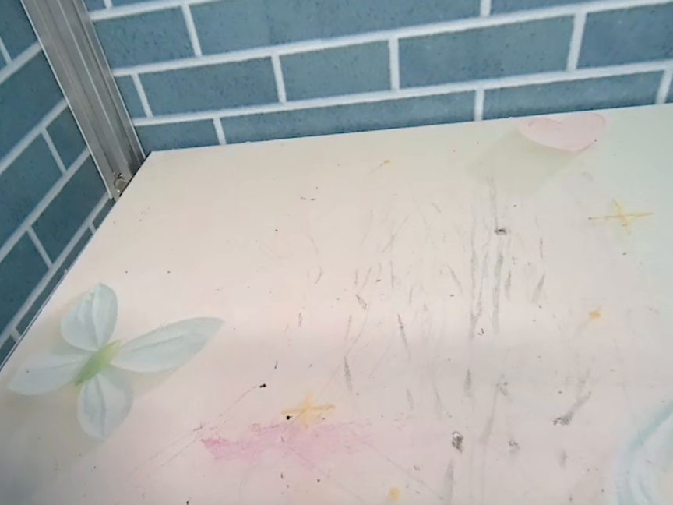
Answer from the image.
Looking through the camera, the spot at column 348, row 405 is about twenty-two centimetres away.
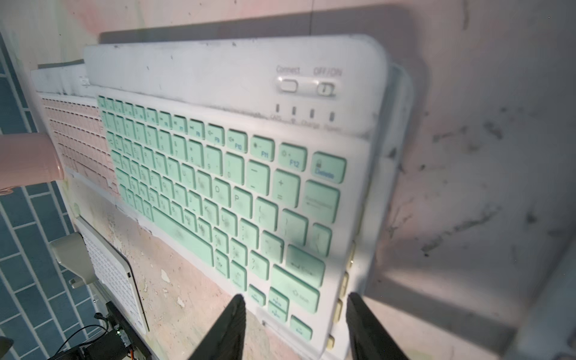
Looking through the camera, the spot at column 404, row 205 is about eight centimetres away.
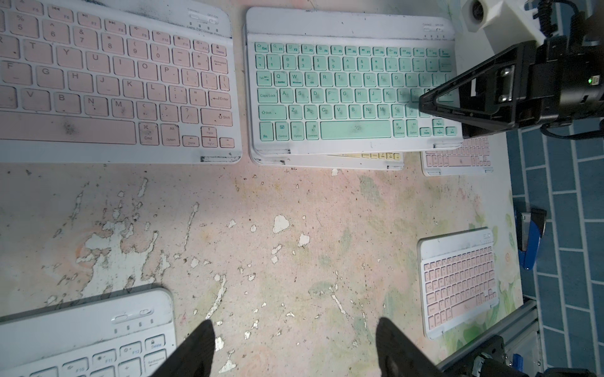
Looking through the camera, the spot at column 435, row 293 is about thirty-five centimetres away.
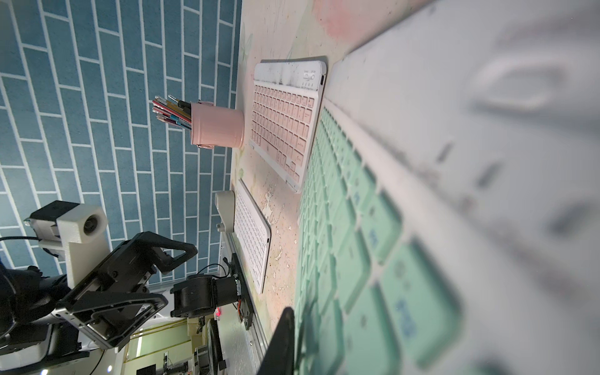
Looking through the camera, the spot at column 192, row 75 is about fifty-seven centimetres away.
